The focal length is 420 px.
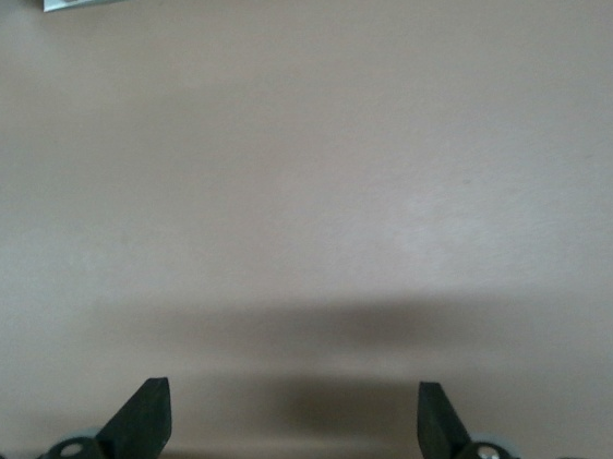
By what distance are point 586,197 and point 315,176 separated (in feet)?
0.55

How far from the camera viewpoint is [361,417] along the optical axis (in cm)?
26.5

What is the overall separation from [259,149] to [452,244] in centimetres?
14.8

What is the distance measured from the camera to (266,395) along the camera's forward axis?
283 millimetres

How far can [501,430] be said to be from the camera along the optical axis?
242 millimetres

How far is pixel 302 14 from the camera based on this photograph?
1.004 ft

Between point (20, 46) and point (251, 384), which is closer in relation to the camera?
point (251, 384)

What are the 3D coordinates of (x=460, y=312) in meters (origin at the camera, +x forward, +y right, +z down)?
(0.255, 0.095, 0.051)

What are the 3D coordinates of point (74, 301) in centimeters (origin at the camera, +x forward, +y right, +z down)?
(33.1, -17.9, 5.6)

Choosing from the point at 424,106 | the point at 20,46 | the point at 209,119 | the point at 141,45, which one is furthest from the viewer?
the point at 20,46

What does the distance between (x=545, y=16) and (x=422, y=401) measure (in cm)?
25.5

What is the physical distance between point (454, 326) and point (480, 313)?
1.8 cm

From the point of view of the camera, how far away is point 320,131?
0.960ft

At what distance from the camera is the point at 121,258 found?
324mm

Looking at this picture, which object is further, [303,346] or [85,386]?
[85,386]

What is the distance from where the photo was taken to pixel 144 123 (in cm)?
33.2

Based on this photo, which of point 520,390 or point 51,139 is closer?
point 520,390

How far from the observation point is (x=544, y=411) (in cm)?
23.7

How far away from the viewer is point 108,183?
334 mm

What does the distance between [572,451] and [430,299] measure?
0.381 feet

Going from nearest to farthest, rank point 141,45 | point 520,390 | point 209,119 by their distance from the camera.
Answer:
point 520,390
point 209,119
point 141,45

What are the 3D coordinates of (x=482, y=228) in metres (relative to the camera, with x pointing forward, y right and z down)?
(0.257, 0.109, -0.001)

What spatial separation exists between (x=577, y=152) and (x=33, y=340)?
1.350ft
